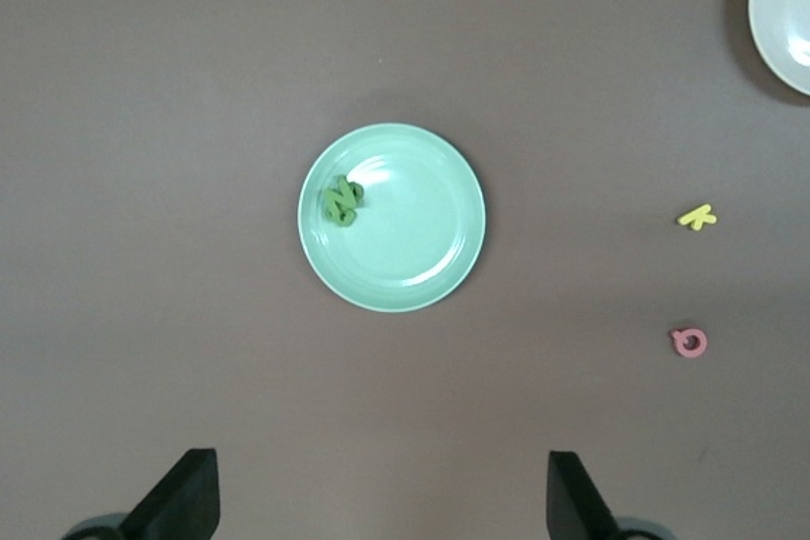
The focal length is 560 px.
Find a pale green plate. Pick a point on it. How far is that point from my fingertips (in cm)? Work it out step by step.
Where the fingertips would meet: at (382, 483), depth ≈ 16.4 cm
Pale green plate: at (407, 250), depth ≈ 61.8 cm
Ahead = object depth − fingertip depth = 61.8 − 16.4 = 45.4 cm
Right of the fingertips ≈ 0.0 cm
Down from the fingertips ≈ -8.6 cm
Total distance = √(ahead² + right² + down²) = √(45.4² + 0.0² + (-8.6)²) = 46.2 cm
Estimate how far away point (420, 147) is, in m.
0.592
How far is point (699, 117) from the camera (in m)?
0.577
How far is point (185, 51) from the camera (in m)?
0.602
